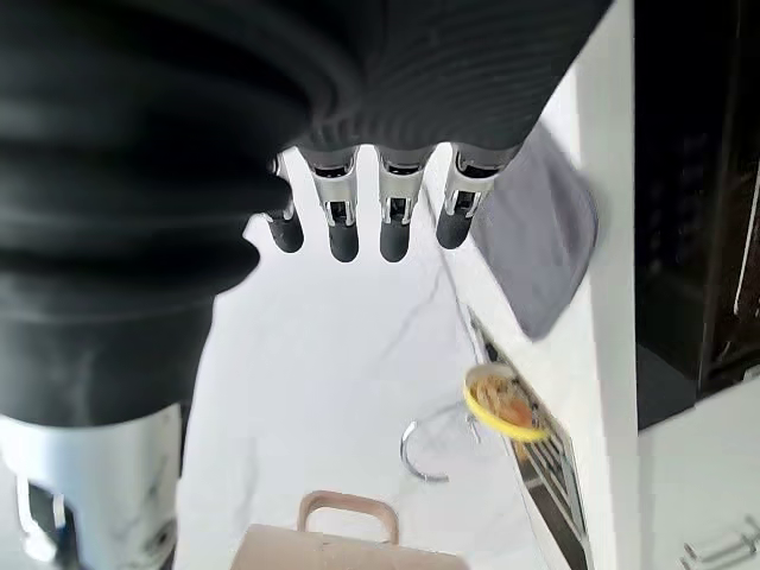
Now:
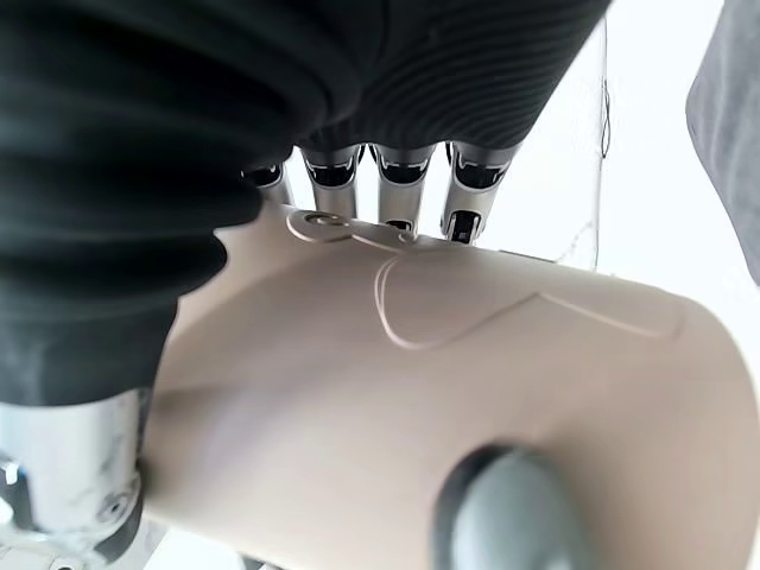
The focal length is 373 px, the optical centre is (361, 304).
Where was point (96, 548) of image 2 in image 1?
out of view
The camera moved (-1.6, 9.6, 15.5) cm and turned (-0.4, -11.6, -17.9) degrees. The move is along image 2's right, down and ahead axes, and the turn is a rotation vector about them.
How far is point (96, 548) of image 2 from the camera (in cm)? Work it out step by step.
In image 1: out of view, so can't triangulate
Depth by eye ~ 8.4 cm
